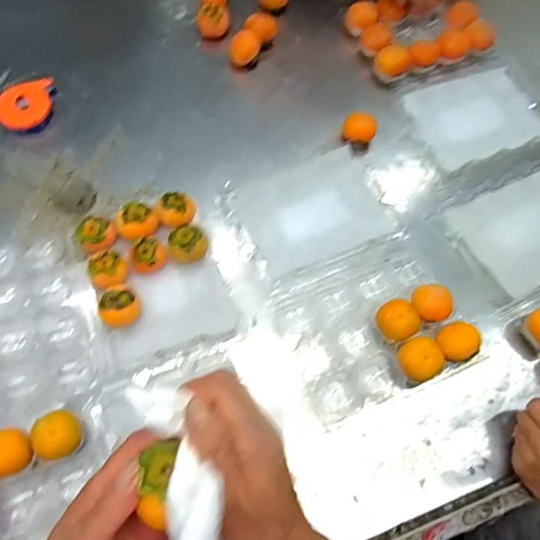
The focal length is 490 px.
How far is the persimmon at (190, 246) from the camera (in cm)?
62.6
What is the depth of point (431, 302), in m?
0.59
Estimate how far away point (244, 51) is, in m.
0.75
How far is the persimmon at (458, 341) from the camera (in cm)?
58.6
